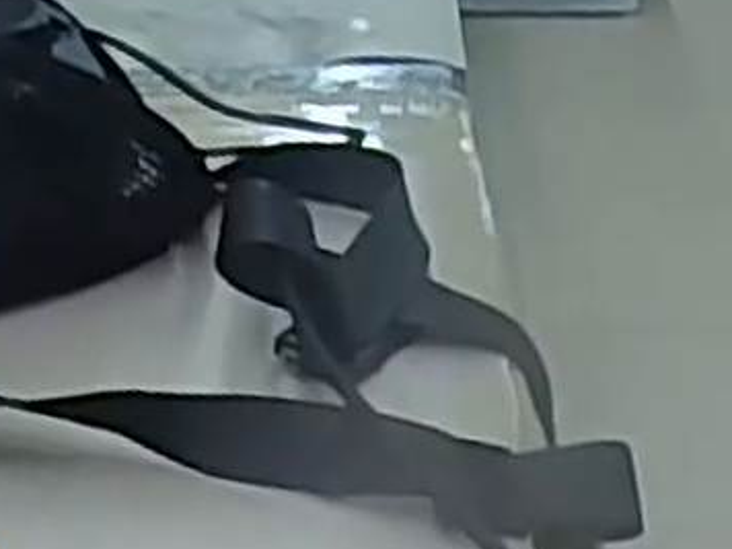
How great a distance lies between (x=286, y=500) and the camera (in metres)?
0.461

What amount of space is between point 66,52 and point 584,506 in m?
0.223

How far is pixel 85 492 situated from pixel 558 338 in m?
1.513

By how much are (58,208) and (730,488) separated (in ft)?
5.307

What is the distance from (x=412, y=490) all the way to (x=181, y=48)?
403mm

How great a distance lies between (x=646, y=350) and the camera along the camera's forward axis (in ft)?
6.420

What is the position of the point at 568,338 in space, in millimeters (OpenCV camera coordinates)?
(234, 73, 1970)

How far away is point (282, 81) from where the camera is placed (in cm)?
73.9

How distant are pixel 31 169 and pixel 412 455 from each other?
0.166m

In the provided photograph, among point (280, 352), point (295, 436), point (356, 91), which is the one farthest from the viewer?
point (356, 91)

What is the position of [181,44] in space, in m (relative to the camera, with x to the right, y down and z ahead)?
(-0.091, -0.115, 0.811)

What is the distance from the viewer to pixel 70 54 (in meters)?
0.538

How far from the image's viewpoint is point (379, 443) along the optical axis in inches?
18.27

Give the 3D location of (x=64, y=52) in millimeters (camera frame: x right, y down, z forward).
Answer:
(-100, -74, 539)

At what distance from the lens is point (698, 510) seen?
2.053m

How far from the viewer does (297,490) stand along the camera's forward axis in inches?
18.19

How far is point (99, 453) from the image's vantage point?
0.479 metres

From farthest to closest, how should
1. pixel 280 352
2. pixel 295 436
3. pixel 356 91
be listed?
pixel 356 91, pixel 280 352, pixel 295 436

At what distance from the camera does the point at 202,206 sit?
1.927ft

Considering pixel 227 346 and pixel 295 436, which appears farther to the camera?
pixel 227 346

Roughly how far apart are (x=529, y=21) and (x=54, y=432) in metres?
2.459

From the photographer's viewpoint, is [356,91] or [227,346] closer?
[227,346]

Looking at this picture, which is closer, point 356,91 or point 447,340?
point 447,340
